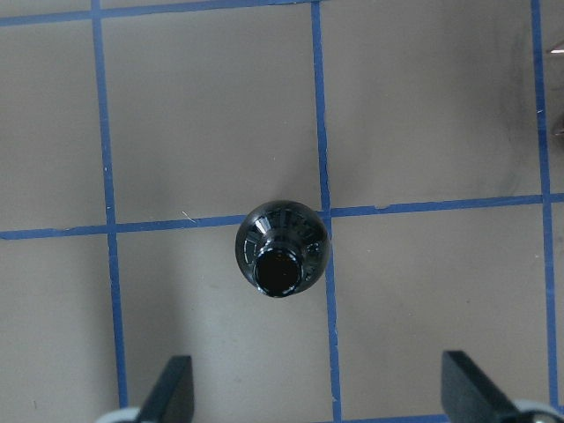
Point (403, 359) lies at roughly 45.9cm from the camera.
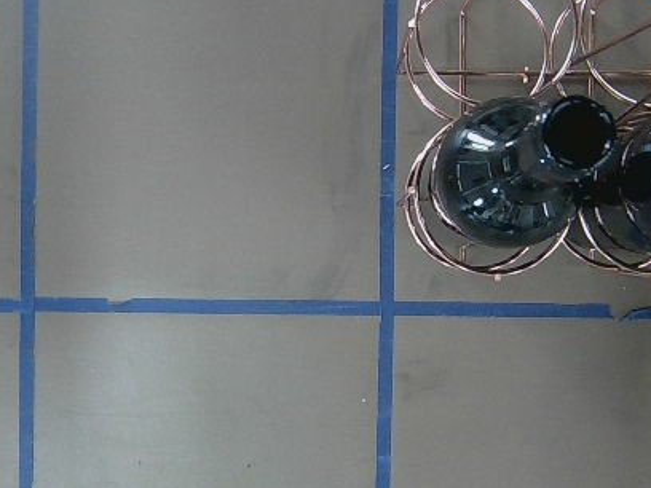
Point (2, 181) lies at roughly 51.4cm from the camera.
